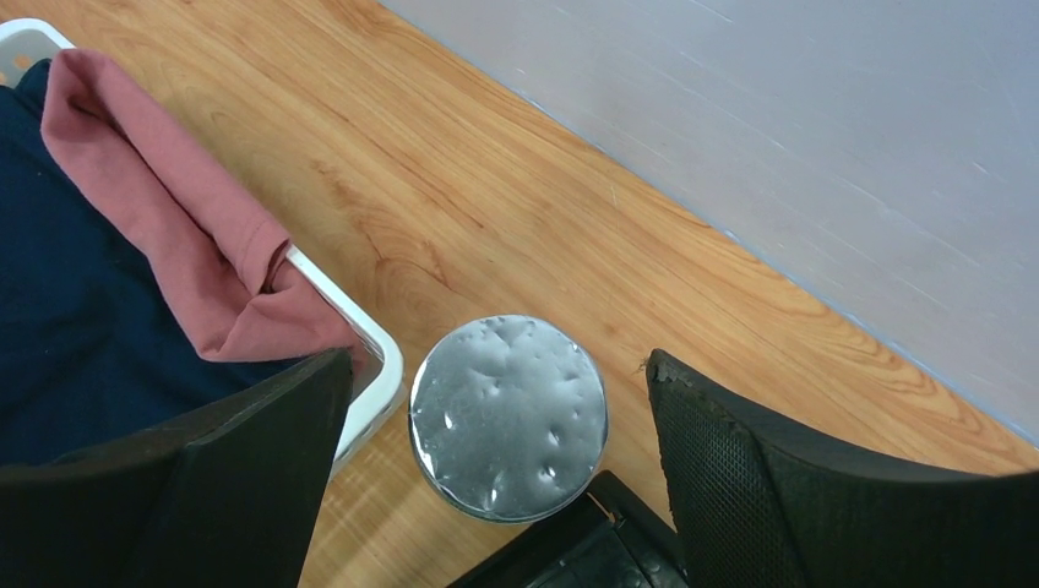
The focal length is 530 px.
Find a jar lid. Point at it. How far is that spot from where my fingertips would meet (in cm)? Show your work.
Where the fingertips would meet: pixel (493, 360), depth ≈ 14.9 cm
Jar lid: pixel (506, 410), depth ≈ 14.5 cm
Ahead = object depth - fingertip depth = 14.5 - 14.9 = -0.4 cm
Right of the fingertips ≈ 0.4 cm
Down from the fingertips ≈ 1.4 cm
Straight-line distance = √(ahead² + right² + down²) = √((-0.4)² + 0.4² + 1.4²) = 1.5 cm
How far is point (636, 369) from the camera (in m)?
0.303
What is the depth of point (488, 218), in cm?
33.7
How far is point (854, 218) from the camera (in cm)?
26.2
